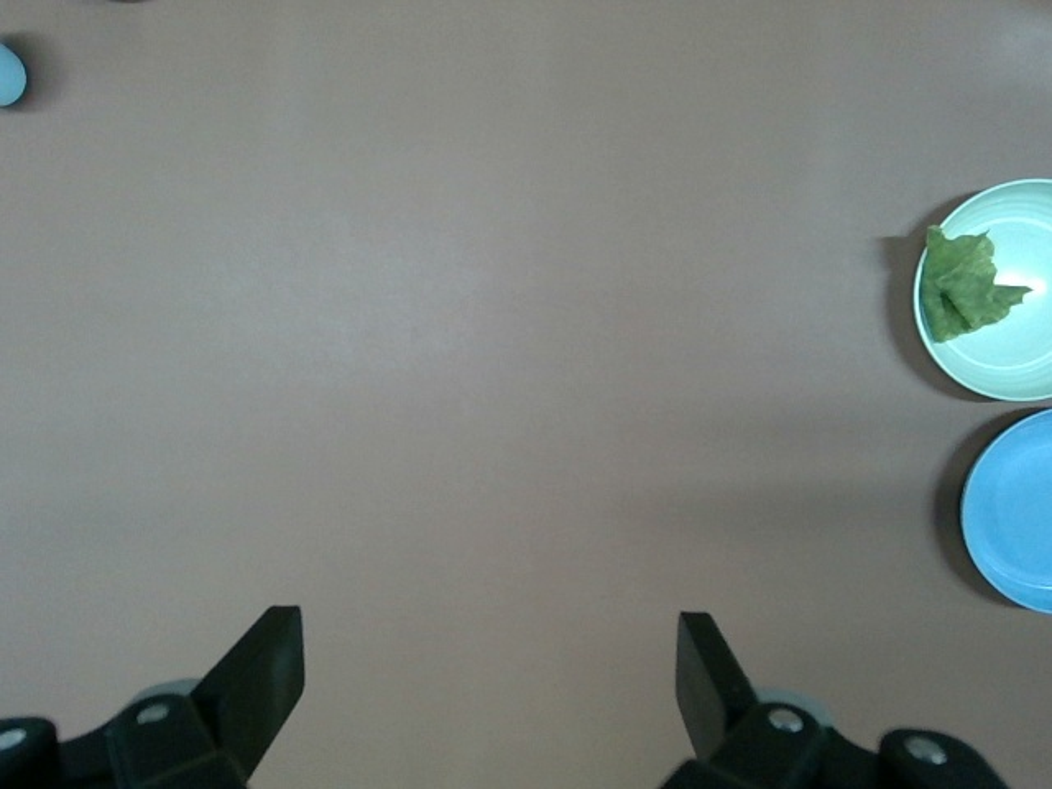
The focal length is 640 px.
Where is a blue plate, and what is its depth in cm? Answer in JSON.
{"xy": [1006, 502], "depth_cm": 60.8}
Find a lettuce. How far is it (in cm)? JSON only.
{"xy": [962, 299], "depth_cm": 57.2}
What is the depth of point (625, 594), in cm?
64.1
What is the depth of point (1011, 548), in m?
0.612
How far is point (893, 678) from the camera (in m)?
0.635
